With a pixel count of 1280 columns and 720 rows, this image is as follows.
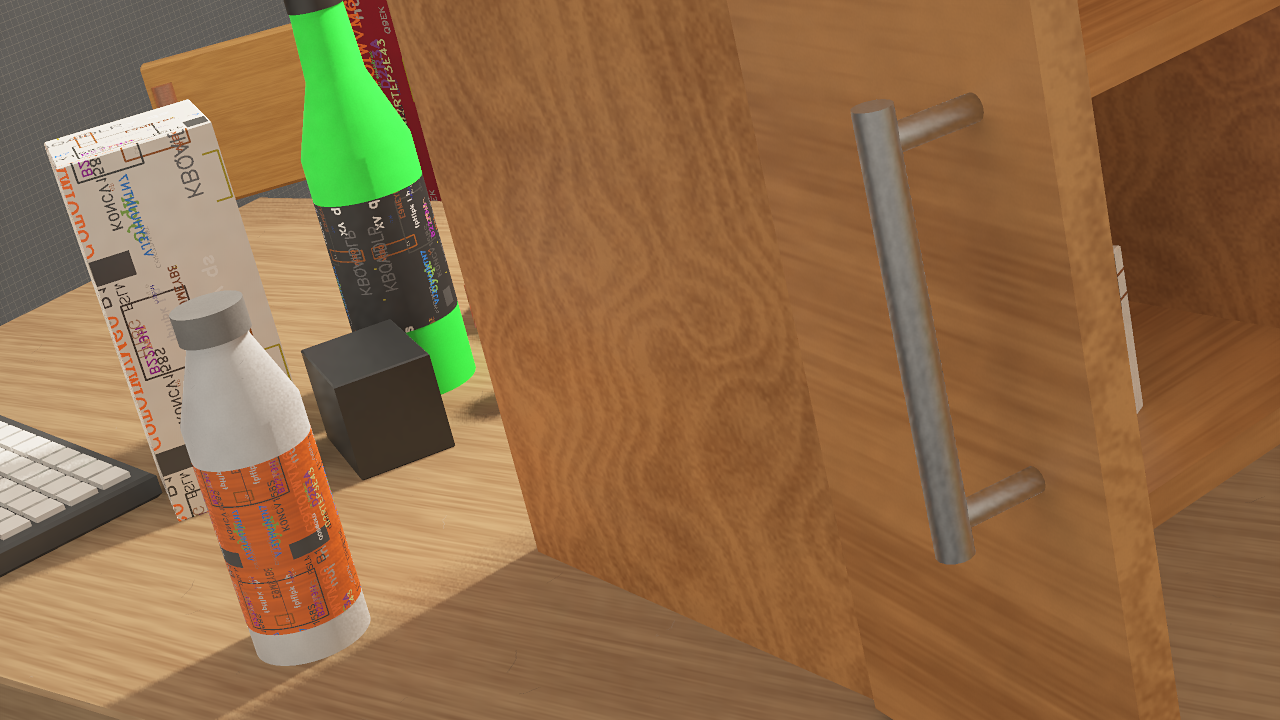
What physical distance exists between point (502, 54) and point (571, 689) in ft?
0.788

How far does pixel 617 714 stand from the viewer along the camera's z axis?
72.2cm

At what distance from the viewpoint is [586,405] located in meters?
0.773

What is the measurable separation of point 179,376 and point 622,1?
15.94 inches

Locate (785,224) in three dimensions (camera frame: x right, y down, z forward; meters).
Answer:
(0.045, -0.042, 0.610)

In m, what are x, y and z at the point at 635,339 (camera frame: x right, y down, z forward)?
(-0.002, -0.008, 0.724)

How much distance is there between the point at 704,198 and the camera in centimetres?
65.3

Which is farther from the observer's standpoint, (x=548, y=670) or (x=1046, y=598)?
(x=548, y=670)

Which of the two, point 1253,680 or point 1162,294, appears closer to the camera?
point 1253,680

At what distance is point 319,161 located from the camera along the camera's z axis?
1017 millimetres

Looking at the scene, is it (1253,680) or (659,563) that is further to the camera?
(659,563)

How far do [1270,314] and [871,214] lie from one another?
433 mm

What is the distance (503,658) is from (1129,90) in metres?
0.377

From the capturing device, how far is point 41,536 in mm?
977

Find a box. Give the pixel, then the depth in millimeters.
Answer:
[378,398], 969 millimeters

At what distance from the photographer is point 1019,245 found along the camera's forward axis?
0.505m

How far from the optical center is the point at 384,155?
1016mm

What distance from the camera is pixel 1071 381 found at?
507mm
